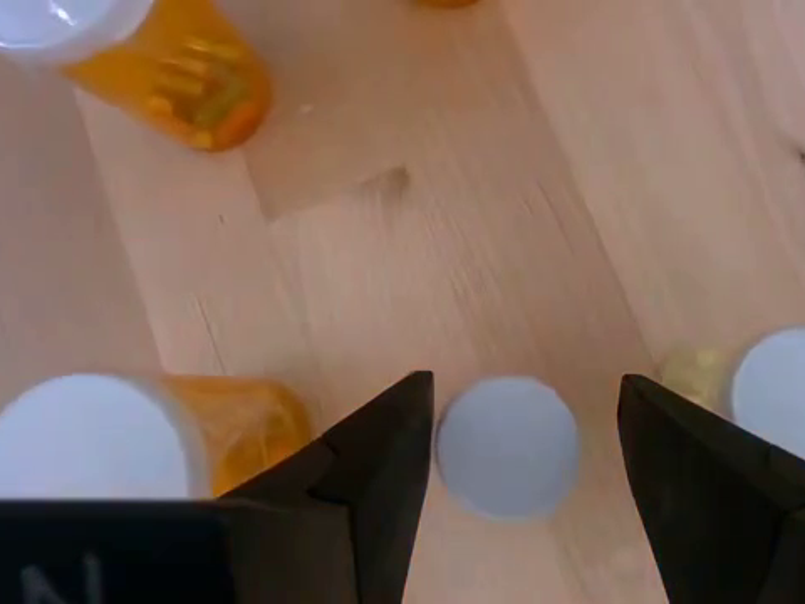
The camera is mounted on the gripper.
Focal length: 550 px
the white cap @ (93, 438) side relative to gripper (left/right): left
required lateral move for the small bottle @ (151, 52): left
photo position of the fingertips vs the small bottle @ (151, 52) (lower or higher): lower
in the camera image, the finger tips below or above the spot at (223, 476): above
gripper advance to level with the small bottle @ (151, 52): 5.1cm
